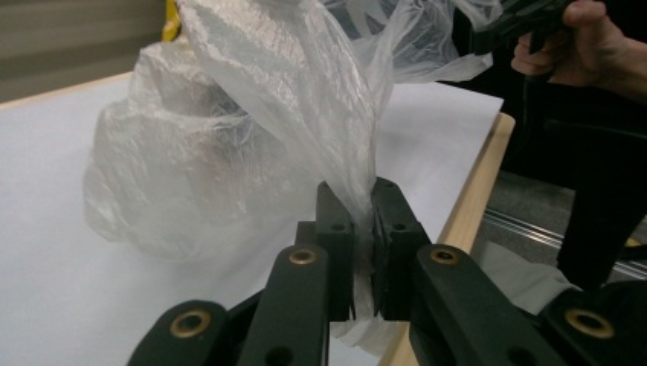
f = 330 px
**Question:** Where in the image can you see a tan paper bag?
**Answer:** Not found

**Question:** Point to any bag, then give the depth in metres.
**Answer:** 305,115, 0.10 m

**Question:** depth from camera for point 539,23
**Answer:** Around 0.30 m

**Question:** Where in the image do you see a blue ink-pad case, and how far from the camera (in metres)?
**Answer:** Not in the image

